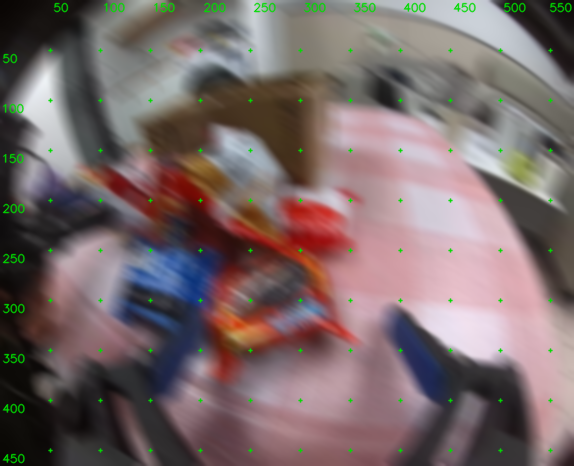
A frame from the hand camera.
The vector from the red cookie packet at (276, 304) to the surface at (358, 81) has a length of 145.0 cm.
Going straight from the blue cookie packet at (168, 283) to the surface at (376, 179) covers 22.8 cm.
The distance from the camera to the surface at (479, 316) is 11.4 cm.
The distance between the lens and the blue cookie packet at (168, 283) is 11.8 cm.
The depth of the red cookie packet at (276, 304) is 10.7 cm.
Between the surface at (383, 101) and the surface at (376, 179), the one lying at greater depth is the surface at (383, 101).
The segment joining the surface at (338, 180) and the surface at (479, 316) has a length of 19.4 cm.
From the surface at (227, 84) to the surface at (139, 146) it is 153.1 cm.
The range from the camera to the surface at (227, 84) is 135.6 cm.
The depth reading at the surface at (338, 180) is 23.4 cm.
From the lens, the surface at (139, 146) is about 198.6 cm away.
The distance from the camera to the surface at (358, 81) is 102.7 cm.
